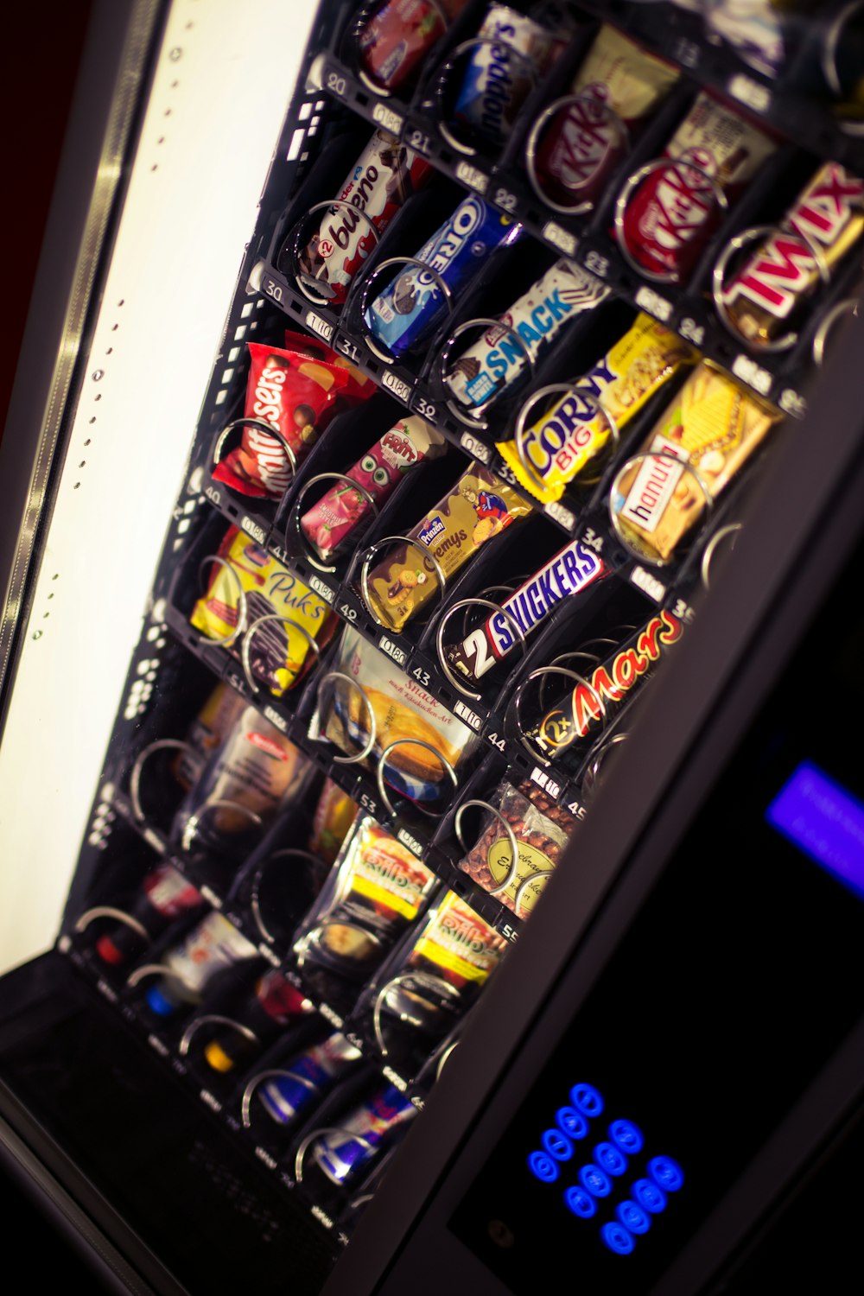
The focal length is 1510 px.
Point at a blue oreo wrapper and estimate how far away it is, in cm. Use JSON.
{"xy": [448, 262], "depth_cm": 102.8}
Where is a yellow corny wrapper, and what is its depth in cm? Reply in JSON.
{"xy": [581, 415], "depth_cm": 97.6}
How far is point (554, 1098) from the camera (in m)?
0.834
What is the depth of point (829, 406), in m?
0.700
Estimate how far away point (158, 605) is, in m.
1.221
